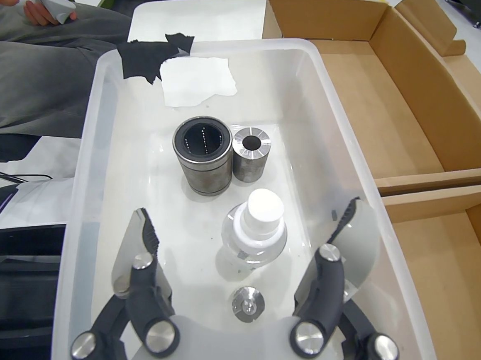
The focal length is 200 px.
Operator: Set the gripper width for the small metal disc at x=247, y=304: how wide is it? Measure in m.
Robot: 0.030 metres.
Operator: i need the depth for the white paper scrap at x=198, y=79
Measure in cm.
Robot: 19.8 centimetres.
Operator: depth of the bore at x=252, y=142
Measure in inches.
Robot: 7.9 inches.
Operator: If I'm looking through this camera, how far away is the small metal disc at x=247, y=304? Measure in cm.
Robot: 18.1 centimetres.
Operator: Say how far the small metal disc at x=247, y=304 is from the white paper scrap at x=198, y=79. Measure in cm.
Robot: 22.5 centimetres.
